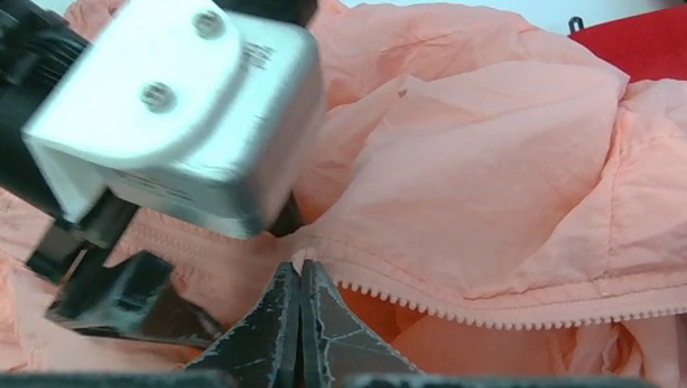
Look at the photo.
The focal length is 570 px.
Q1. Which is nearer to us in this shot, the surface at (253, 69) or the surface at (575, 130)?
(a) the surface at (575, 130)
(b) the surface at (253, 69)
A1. b

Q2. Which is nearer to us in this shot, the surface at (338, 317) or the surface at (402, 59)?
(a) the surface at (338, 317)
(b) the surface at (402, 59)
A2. a

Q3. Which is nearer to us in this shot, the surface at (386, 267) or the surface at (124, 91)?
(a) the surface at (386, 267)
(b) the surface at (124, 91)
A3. b

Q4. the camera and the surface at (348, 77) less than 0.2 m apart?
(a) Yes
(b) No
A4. b

